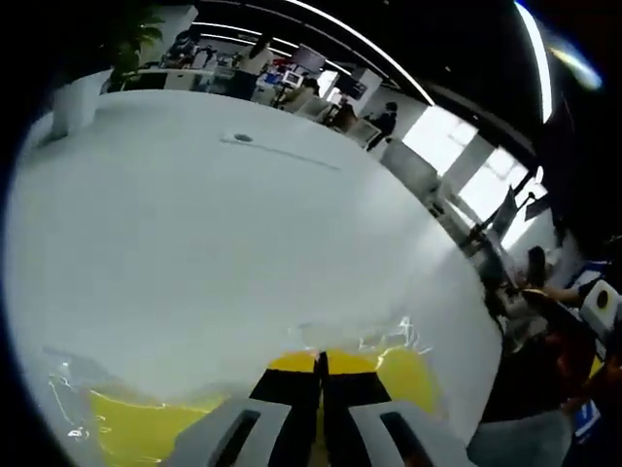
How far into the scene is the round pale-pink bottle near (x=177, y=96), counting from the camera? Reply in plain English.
The camera can't see the round pale-pink bottle from here.

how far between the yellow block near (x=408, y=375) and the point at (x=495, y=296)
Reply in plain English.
approx 55.9 cm

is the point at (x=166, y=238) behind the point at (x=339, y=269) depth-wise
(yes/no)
no

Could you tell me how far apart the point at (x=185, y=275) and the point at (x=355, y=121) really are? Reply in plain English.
I'd say 315.8 cm.

